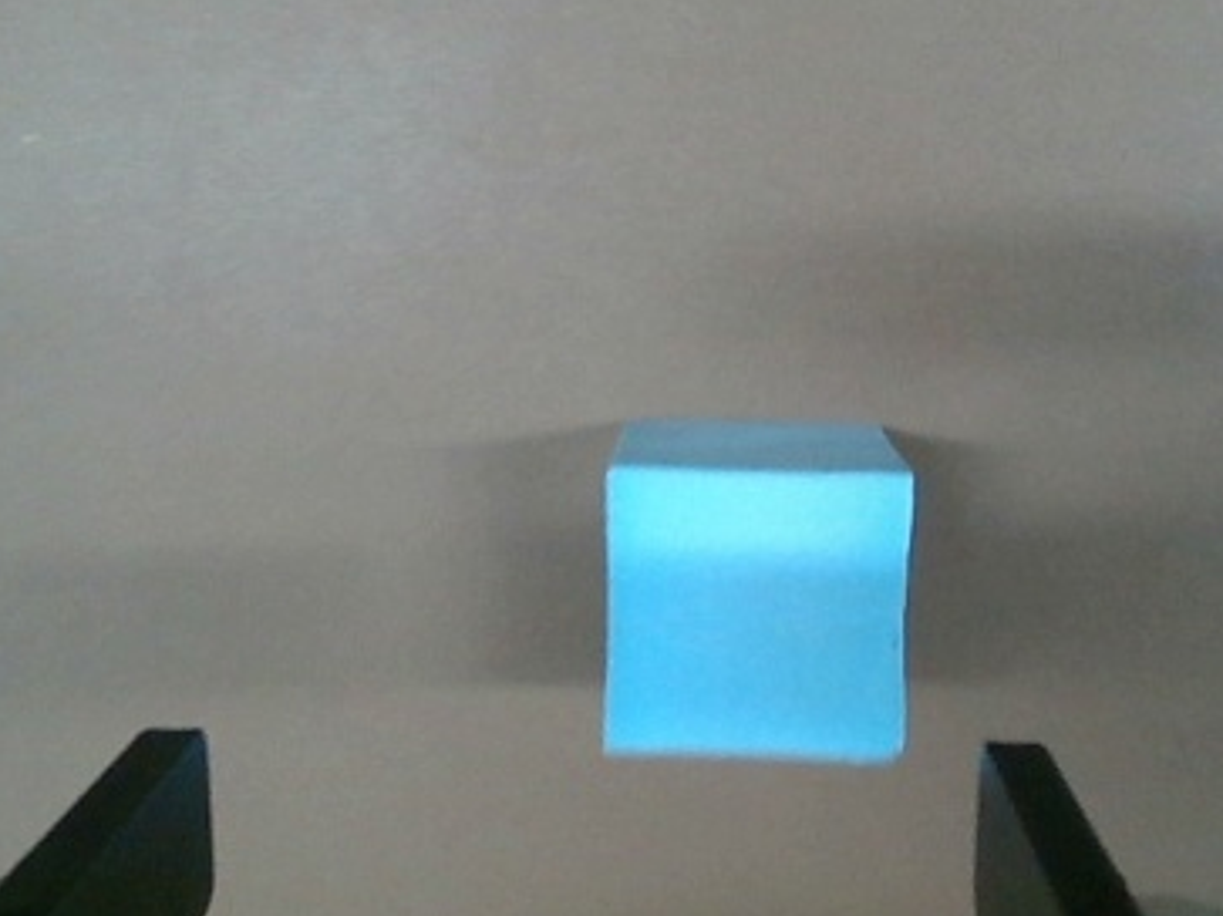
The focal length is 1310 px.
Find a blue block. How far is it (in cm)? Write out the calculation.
Location: (756, 591)
Opposite edges: (609, 589), (908, 597)
Size in the image = √((908 - 609)² + (597 - 589)²) = 299 px
Actual size ≈ 5.8 cm
Depth = focal length · actual size / size in the image = 1310 · 5.8 / 299 = 25.4 cm
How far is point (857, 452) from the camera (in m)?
0.278
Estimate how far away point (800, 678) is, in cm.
25.5
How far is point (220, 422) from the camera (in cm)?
31.3
